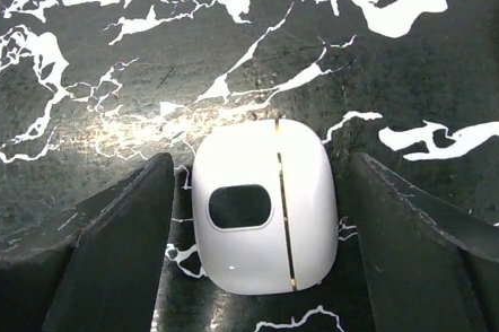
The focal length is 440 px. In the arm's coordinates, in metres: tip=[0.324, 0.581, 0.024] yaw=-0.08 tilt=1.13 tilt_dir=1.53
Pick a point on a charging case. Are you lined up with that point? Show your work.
Charging case: at (264, 221)
Where the gripper would land if lowered straight down: (257, 161)
Offset right in the image ≈ 0.004 m
Offset up in the image ≈ -0.020 m
Image right, in the arm's axes = (cos(yaw), sin(yaw)) = (cos(-0.08), sin(-0.08)) = (0.997, -0.080)
Image up, in the arm's axes = (-sin(yaw), cos(yaw)) = (0.080, 0.997)
Move = offset right × image right + offset up × image up = 0.004 × (0.997, -0.080) + (-0.020) × (0.080, 0.997) = (0.002, -0.020) m
Target = tip + move = (0.324, 0.581) + (0.002, -0.020) = (0.326, 0.561) m
Length of the move = √(0.002² + (-0.020)²) = 0.02010 m
Lined up (within 0.02 m)? 0.02010 ≥ 0.02, so no
